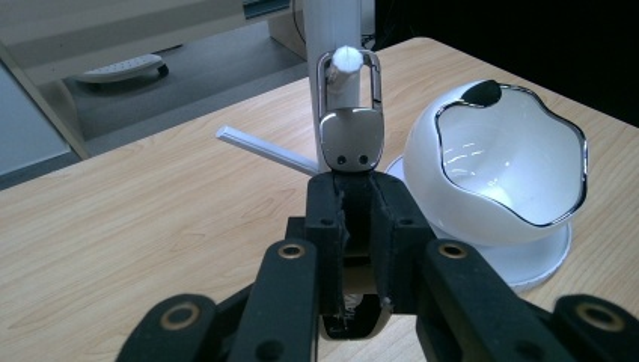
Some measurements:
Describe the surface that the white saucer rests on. It rests on a light wood-grain tabletop.
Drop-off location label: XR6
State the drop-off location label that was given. XR6
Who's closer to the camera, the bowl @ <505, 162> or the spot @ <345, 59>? The spot @ <345, 59>.
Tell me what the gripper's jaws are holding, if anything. The jaws are holding a shiny silver metal piece with a loop-shaped end.
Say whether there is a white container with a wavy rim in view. Yes, there is.
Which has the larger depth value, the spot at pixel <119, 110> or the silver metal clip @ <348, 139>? The spot at pixel <119, 110>.
